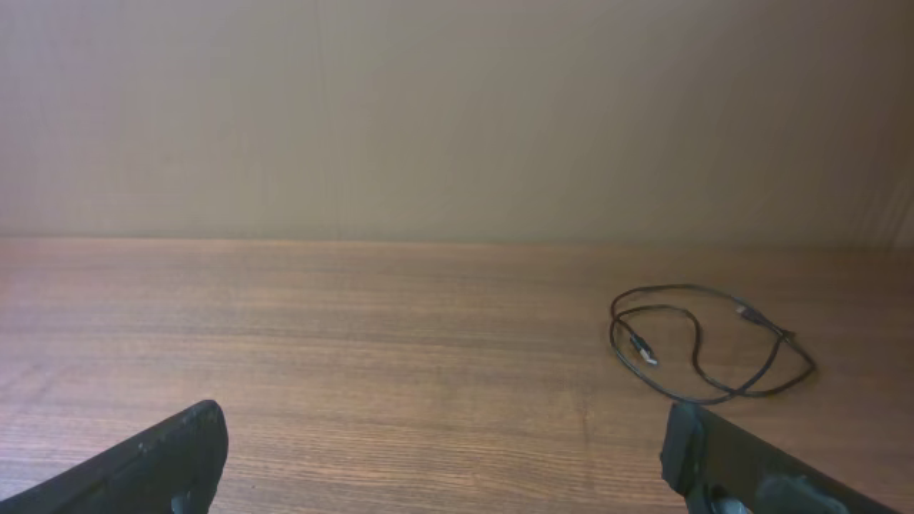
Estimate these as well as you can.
The z-distance from the camera to the small plug at 639,343 is 420 mm.
Centering the tool tip on the small plug at 639,343 calls for a sideways translation of 168 mm right.
